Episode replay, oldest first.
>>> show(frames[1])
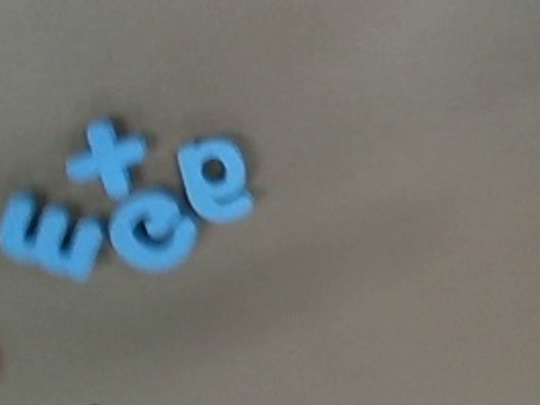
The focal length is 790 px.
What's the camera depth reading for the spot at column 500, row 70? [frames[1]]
roughly 29.9 cm

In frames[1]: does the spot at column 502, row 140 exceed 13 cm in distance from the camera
yep

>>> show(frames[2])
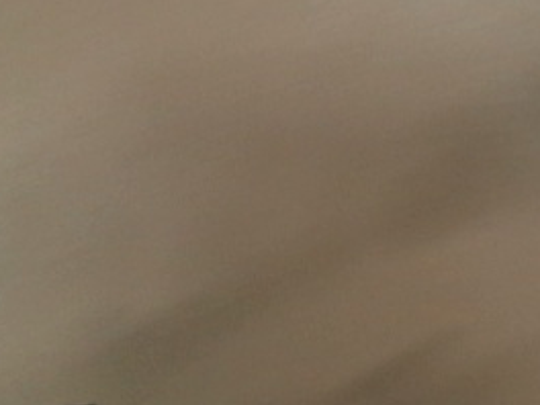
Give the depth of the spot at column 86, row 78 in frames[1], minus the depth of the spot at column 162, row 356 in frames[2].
5.0 cm

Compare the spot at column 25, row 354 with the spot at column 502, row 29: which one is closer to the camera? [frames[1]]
the spot at column 502, row 29

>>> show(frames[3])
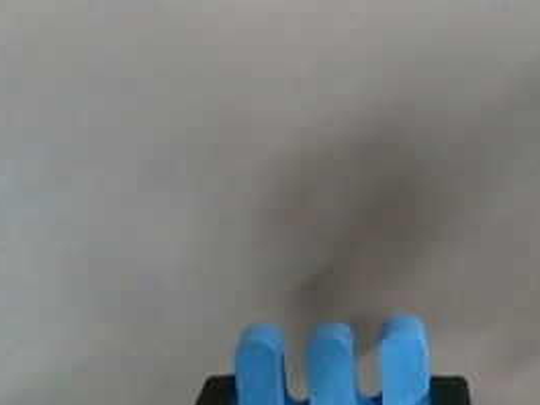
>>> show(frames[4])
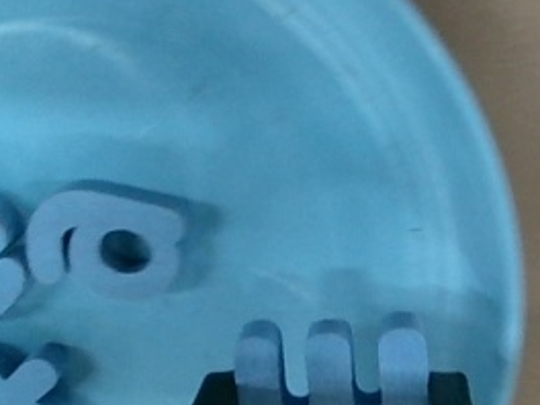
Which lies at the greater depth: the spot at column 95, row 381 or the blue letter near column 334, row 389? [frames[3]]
the spot at column 95, row 381

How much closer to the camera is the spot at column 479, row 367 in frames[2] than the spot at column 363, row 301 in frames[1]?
10.1 cm

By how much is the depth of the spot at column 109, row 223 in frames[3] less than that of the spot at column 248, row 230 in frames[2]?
6.3 cm

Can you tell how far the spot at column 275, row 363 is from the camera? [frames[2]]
roughly 24.8 cm

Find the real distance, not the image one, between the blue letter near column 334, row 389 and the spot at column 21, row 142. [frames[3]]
roughly 8.3 cm

